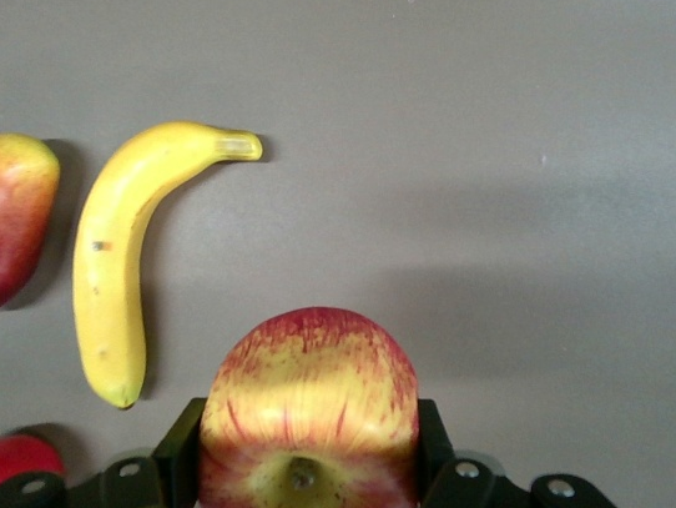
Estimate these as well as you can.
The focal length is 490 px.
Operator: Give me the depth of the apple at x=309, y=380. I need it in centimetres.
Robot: roughly 12.8 centimetres
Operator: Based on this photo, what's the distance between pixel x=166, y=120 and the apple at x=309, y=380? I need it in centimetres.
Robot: roughly 24.1 centimetres
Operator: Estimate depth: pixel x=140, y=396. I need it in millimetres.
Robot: roughly 327 millimetres
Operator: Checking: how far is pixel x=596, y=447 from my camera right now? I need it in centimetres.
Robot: roughly 31.2 centimetres
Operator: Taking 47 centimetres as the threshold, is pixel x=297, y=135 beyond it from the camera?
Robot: no
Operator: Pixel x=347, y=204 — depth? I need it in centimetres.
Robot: roughly 30.8 centimetres
